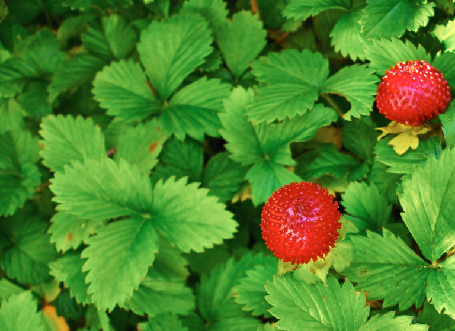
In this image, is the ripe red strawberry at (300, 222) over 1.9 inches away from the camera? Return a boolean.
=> True
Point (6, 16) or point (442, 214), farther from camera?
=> Point (6, 16)
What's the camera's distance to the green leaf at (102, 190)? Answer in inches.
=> 4.6 inches
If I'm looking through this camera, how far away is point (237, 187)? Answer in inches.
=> 5.0 inches
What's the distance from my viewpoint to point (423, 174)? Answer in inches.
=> 3.8 inches
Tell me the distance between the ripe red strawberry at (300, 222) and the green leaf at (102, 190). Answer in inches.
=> 1.7 inches
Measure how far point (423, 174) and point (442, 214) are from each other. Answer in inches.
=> 0.3 inches
